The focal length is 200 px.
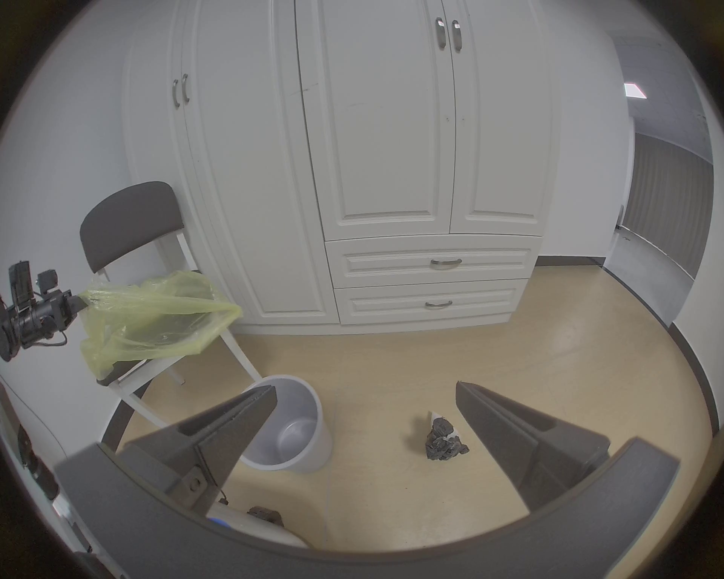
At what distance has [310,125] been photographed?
0.410 metres

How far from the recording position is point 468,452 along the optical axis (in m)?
0.421

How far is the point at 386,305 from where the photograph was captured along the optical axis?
0.753 m

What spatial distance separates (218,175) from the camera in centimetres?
47.0

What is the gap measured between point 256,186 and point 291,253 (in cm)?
24.1

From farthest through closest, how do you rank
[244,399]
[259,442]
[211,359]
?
[211,359], [259,442], [244,399]

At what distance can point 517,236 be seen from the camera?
1.843 ft

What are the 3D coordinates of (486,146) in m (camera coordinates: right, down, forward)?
(0.352, -0.406, 0.417)

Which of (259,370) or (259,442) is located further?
(259,370)

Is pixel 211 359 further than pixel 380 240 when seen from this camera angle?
Yes

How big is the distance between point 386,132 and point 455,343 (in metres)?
0.797

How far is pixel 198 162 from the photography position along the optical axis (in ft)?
1.434

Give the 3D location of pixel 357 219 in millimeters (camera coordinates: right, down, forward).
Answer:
(-12, -210, 565)

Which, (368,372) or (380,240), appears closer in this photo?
(380,240)

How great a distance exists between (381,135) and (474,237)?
419mm

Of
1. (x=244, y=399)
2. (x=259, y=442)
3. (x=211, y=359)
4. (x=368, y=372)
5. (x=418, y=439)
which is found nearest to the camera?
(x=244, y=399)

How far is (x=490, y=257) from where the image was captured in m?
0.617

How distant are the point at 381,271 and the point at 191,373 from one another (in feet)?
3.209

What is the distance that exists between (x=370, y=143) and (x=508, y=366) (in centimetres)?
90.8

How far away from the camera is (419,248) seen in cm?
61.0

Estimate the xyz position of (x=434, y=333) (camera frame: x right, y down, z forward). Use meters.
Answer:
(0.326, 0.191, 0.832)

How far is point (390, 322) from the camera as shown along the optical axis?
80.1cm

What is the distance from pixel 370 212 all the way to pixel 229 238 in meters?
0.497
